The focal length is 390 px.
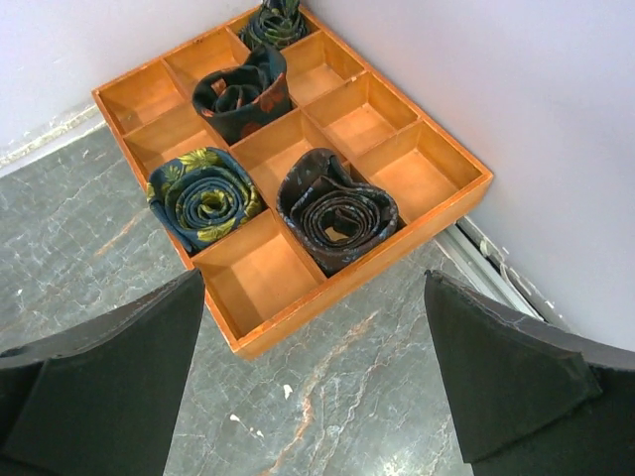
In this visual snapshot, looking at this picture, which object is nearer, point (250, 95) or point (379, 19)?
point (379, 19)

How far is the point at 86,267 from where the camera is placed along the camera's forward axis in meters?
0.386

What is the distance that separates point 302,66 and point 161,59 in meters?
0.162

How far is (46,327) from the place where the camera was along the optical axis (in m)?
0.362

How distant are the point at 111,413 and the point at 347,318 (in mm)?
267

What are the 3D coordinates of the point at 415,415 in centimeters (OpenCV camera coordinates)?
(7.6, 13.7, 30.0)

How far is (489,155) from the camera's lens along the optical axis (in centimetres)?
32.6

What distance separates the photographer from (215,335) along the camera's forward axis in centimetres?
34.3

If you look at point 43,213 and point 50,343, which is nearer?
point 50,343

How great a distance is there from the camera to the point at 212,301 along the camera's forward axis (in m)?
0.308

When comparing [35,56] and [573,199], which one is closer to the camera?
[573,199]

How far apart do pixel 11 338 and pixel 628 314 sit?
0.526m

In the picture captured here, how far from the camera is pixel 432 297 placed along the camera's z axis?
5.52 inches

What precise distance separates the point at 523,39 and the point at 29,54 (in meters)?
0.456

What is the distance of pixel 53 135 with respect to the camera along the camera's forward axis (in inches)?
17.93

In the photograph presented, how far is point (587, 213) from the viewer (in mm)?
269

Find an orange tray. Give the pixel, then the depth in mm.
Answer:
[397,248], 324 mm

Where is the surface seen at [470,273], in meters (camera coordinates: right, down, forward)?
(0.141, 0.031, 0.355)
